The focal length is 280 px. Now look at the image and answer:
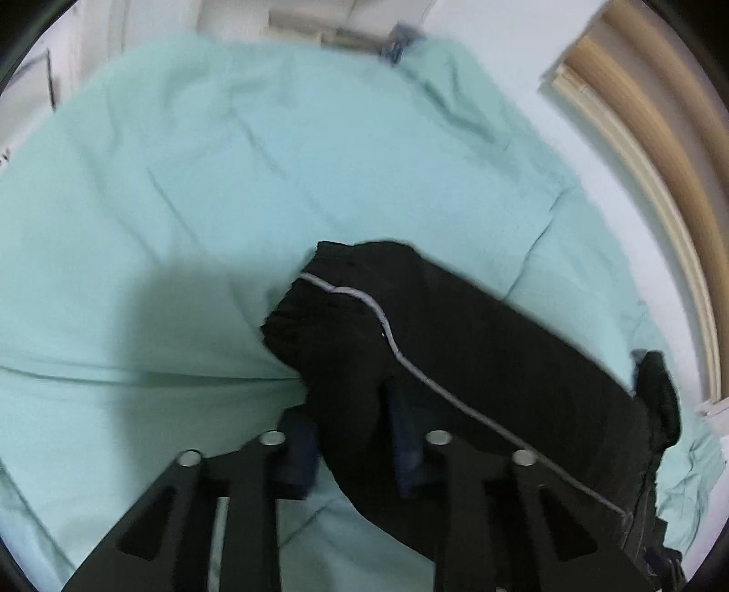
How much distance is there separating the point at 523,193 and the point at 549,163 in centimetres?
20.5

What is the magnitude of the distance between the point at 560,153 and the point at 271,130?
0.61m

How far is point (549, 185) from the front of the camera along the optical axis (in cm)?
39.5

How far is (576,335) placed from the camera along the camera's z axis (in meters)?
0.25

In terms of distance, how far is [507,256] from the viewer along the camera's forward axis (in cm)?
24.0

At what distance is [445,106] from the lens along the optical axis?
360 mm

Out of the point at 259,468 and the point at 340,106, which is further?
the point at 340,106

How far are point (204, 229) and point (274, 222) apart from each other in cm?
4.2

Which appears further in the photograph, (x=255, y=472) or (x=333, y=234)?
(x=333, y=234)

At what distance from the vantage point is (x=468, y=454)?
70mm

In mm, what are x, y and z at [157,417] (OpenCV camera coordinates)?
(-95, 50, 101)

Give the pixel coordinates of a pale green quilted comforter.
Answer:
[182,205]

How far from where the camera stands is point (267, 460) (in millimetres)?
68

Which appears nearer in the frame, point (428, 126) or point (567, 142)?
point (428, 126)

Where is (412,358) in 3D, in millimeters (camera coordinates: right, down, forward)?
(26, 24, 136)

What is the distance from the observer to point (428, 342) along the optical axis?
14.6 cm

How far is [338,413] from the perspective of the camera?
0.311 ft

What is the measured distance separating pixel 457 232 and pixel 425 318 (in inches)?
4.26
